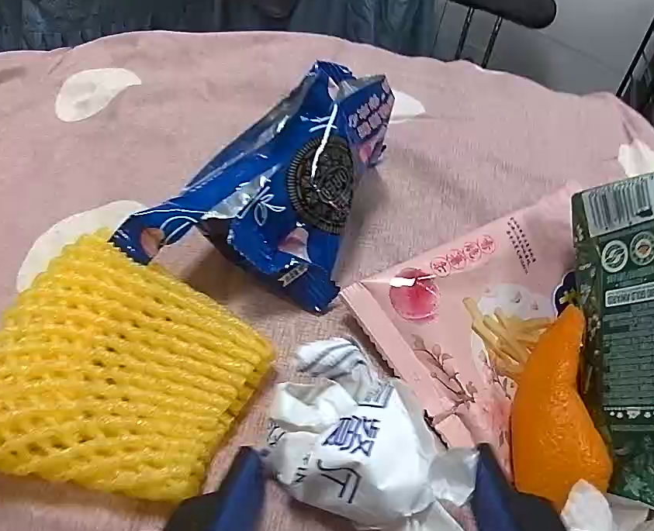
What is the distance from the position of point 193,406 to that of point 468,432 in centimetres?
8.8

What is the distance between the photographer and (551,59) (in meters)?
1.12

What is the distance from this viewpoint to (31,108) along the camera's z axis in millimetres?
303

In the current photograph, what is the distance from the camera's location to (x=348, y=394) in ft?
0.40

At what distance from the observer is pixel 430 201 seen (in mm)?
219

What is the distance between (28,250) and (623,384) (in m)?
0.26

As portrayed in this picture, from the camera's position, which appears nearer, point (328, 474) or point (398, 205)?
point (328, 474)

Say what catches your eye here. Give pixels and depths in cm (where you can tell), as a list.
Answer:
- pink snack bag (466, 311): 16.7 cm
- yellow foam net (109, 373)
- crumpled white wrapper (365, 458): 9.9 cm
- green carton (645, 342): 13.4 cm
- blue cookie bag (288, 179): 16.3 cm
- orange peel (559, 419): 13.4 cm

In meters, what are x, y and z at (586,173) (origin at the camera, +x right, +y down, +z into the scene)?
(0.153, -0.060, 0.253)

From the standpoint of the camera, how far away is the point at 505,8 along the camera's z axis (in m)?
1.00

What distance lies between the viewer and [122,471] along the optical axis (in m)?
0.11

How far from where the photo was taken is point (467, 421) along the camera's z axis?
147mm

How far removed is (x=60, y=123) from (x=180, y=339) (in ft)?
0.77

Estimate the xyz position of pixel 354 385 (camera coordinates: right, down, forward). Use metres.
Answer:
(0.007, 0.032, 0.124)

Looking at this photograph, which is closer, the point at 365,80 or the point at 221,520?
the point at 221,520

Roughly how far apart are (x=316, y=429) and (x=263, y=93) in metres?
0.24

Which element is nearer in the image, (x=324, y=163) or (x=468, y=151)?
(x=324, y=163)

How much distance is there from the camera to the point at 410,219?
21.1 cm
